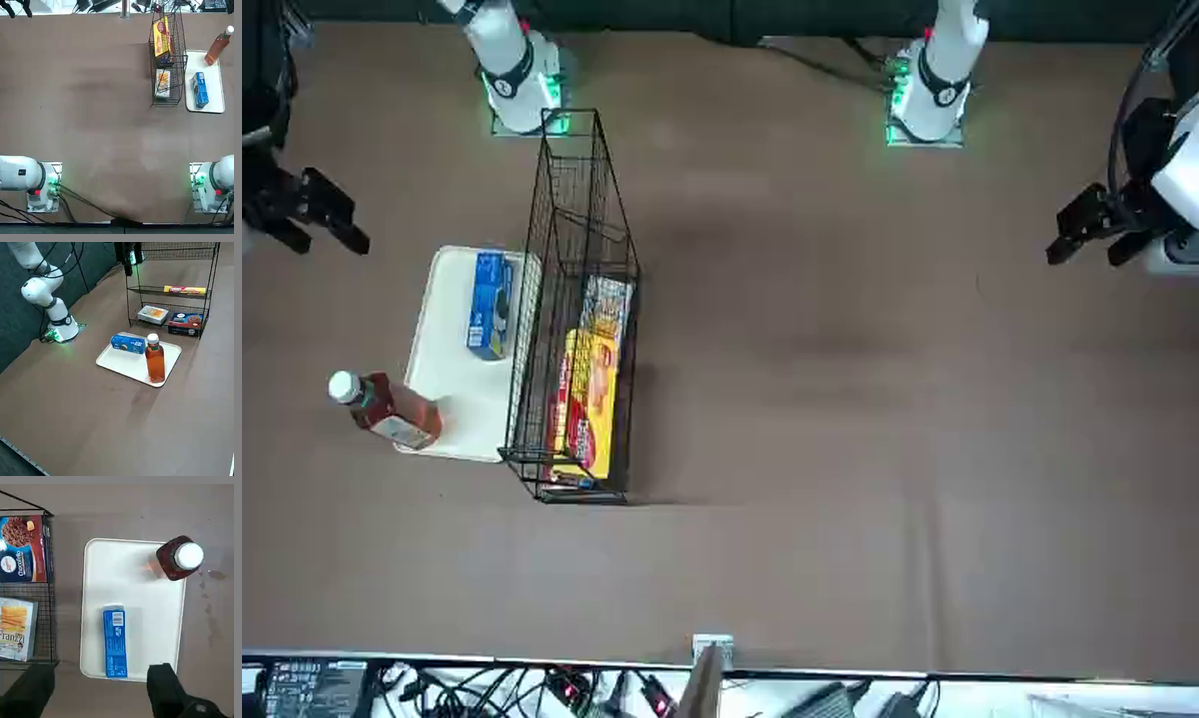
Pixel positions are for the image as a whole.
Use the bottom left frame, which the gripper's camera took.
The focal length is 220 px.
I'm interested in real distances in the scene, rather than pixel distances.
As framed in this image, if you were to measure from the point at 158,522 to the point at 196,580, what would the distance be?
0.582 ft

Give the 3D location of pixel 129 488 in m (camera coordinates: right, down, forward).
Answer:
(0.032, -0.284, 0.552)

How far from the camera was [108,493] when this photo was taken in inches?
21.85

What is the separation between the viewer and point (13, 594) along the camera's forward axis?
23.41 inches

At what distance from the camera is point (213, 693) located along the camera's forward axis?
0.617m

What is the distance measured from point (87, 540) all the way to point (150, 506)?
0.182m

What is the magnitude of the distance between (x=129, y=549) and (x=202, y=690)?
1.438 feet

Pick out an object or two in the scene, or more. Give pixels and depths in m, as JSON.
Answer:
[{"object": "Oreo cookies", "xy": [114, 642], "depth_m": 0.547}, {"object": "white-and-orange packet", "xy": [13, 628], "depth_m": 0.559}, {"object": "tray", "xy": [148, 631], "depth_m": 0.598}]

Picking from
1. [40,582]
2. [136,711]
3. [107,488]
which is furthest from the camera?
[136,711]

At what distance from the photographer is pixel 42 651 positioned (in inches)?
24.27

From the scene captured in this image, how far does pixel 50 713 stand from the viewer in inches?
25.23

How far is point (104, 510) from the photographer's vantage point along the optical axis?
1.841ft

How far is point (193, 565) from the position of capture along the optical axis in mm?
329

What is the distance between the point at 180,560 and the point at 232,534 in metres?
0.320

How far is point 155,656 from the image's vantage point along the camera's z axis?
0.606m

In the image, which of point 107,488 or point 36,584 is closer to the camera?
point 107,488

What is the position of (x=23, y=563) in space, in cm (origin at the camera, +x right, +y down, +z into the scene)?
(-22.4, -9.1, 52.5)

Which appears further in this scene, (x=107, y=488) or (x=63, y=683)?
(x=63, y=683)
